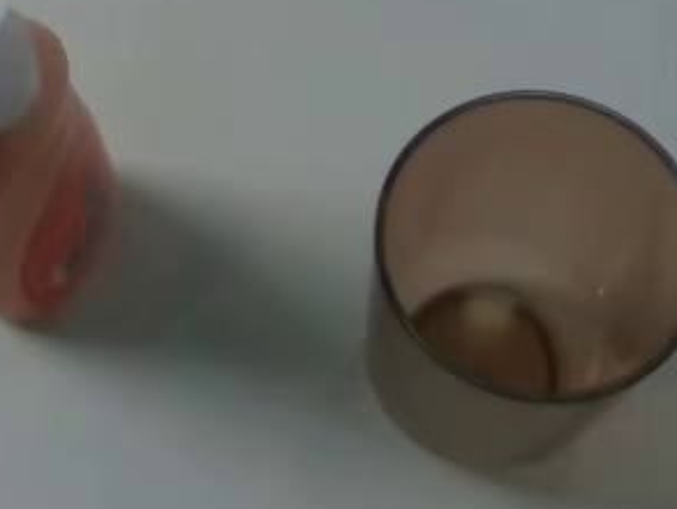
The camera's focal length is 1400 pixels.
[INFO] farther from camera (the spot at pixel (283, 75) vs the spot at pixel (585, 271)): the spot at pixel (283, 75)
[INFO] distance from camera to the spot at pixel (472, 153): 0.307 metres
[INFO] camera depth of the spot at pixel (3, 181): 0.300 metres
